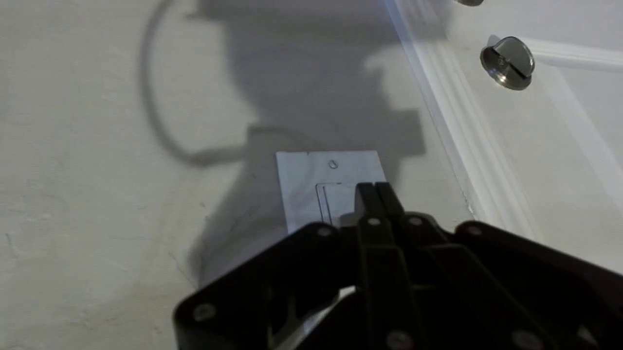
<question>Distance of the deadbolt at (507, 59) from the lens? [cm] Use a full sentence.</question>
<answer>The deadbolt at (507, 59) lies at roughly 38.6 centimeters from the camera.</answer>
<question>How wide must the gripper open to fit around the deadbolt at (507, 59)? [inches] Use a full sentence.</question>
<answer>The deadbolt at (507, 59) has a width of 1.8 inches.</answer>
